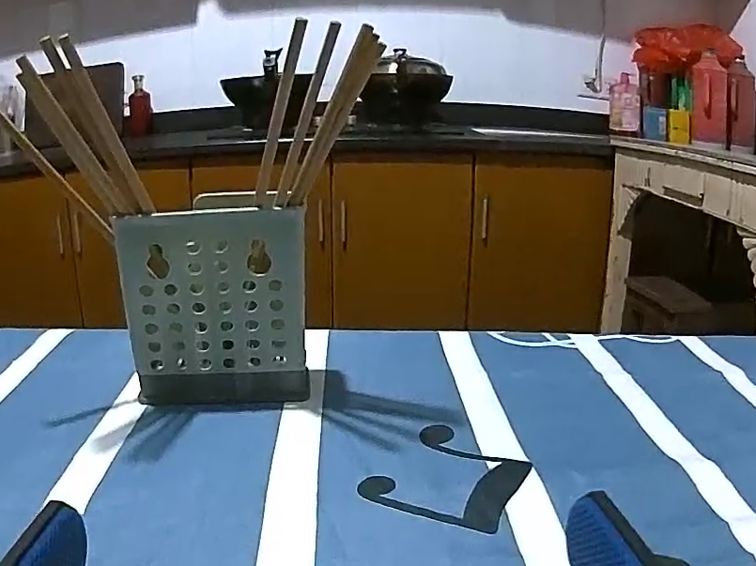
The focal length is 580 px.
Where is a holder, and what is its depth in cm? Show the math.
Position in the image: (211, 279)
Edge pixels: (124, 302), (304, 296)
Size in the image = √((304 - 124)² + (302 - 296)²) = 180 px
Physical size ≈ 12.9 cm
Depth = focal length · physical size / size in the image = 580 · 12.9 / 180 = 41.6 cm
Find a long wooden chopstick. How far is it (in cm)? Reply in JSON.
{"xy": [70, 139], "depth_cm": 32.5}
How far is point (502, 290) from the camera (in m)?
1.598
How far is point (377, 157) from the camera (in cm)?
147.8
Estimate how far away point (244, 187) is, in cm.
151.8
